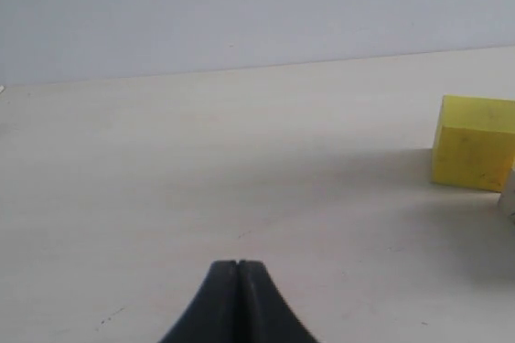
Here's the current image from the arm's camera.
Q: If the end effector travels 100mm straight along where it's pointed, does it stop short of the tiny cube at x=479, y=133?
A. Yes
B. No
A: A
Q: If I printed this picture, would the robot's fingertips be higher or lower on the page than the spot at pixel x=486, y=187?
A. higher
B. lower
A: B
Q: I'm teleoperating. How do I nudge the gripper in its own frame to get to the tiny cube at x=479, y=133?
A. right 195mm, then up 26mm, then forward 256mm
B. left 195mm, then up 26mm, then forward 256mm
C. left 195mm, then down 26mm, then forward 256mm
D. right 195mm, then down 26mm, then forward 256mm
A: D
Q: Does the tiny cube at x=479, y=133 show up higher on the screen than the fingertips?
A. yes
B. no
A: A
